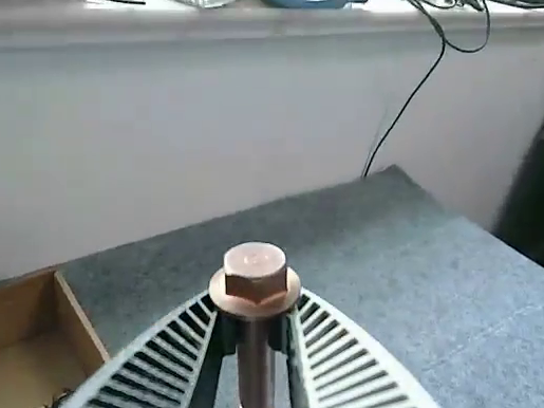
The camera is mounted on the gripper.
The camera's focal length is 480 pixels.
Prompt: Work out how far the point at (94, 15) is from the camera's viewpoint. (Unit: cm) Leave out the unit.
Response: 35.8

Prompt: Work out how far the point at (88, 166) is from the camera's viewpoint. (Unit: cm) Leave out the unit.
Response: 47.0

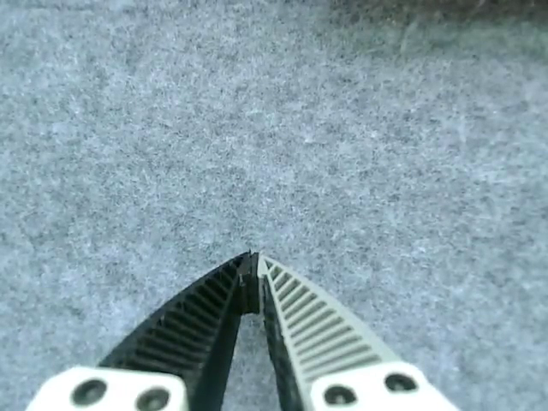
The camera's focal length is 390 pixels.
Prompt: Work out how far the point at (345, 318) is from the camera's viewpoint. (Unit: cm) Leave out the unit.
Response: 9.4

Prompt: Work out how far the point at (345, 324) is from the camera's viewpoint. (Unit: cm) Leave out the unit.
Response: 9.2

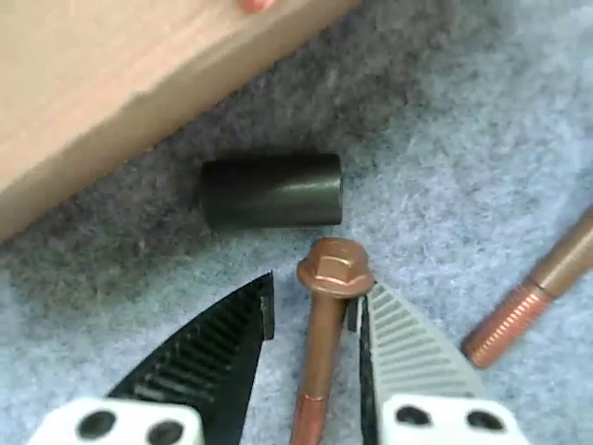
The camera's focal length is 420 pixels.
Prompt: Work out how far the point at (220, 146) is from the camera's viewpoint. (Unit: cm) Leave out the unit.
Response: 11.1

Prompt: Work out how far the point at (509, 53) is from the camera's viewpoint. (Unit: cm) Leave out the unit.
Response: 9.9

